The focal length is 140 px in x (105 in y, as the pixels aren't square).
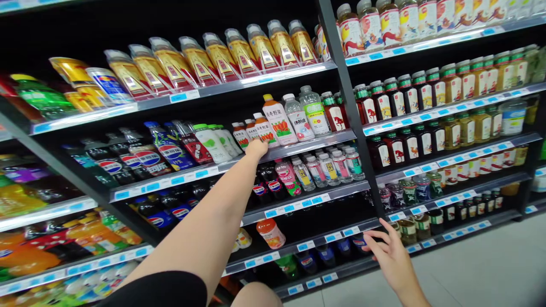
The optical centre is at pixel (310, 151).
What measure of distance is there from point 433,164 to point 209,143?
3.044 feet

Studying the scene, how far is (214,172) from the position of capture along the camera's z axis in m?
0.465

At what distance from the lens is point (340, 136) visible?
54.2 cm

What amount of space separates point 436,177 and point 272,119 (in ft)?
2.828

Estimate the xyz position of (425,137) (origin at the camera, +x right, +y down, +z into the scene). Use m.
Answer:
(0.537, -0.089, 0.635)

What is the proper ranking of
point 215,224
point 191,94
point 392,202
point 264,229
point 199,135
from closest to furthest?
point 215,224 → point 191,94 → point 199,135 → point 264,229 → point 392,202

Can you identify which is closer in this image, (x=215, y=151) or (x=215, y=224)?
(x=215, y=224)

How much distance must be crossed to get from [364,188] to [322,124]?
393 millimetres

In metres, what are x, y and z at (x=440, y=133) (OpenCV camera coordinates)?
(0.611, -0.115, 0.637)

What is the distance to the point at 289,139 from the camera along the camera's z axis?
0.510 metres

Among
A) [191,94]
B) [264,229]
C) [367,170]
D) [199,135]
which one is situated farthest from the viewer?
[264,229]

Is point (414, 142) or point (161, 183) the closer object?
point (161, 183)

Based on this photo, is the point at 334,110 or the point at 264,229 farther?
the point at 264,229

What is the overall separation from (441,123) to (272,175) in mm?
887

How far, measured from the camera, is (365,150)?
20.50 inches

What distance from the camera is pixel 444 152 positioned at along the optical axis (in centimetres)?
67.9

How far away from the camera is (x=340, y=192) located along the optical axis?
574mm

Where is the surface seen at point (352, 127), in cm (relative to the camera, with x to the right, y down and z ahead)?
(15.1, -11.8, 49.0)

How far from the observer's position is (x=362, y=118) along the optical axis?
55.2 cm

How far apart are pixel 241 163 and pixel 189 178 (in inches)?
11.49

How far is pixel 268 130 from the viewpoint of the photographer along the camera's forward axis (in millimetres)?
504

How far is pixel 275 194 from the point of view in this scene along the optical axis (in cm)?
60.1

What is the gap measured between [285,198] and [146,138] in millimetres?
583
